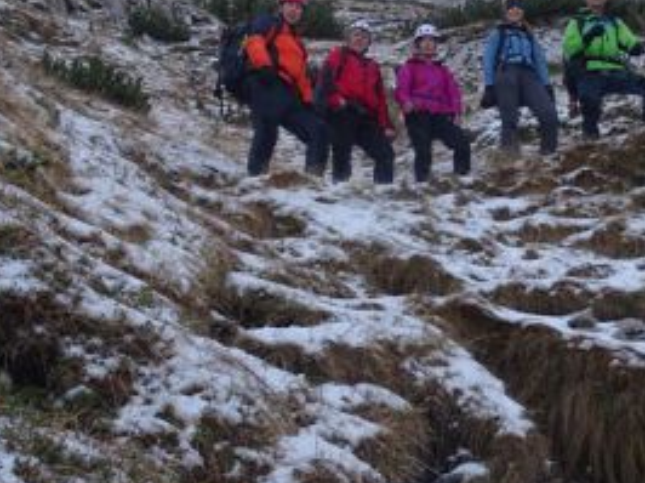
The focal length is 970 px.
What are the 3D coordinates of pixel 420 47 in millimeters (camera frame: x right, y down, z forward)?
(1110, -2165, 10900)

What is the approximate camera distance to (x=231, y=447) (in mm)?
4019

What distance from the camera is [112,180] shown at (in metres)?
6.97

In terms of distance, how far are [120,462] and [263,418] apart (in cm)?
98

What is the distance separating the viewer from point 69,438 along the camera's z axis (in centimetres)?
335

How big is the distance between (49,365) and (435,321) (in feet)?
9.30

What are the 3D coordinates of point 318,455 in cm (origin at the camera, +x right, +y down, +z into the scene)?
(-1, 92, 416)

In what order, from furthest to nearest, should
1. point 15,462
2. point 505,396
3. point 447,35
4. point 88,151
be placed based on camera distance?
point 447,35, point 88,151, point 505,396, point 15,462

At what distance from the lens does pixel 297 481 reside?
12.9 ft

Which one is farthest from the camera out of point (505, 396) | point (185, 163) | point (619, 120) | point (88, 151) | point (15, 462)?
point (619, 120)

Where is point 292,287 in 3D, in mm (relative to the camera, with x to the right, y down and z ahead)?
(-194, 309, 6470)

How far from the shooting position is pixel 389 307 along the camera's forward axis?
6.46m

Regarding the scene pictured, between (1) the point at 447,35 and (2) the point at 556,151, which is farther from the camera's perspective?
(1) the point at 447,35

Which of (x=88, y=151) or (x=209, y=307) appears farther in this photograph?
(x=88, y=151)

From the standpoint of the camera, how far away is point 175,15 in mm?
20806

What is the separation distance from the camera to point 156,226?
640 centimetres

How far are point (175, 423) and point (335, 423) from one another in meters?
0.93

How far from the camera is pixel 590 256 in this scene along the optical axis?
784 cm

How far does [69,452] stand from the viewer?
3268 millimetres

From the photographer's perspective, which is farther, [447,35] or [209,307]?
[447,35]

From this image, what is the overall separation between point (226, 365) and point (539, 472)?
5.86ft

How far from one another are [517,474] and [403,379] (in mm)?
848

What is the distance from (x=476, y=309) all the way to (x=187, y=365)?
261cm
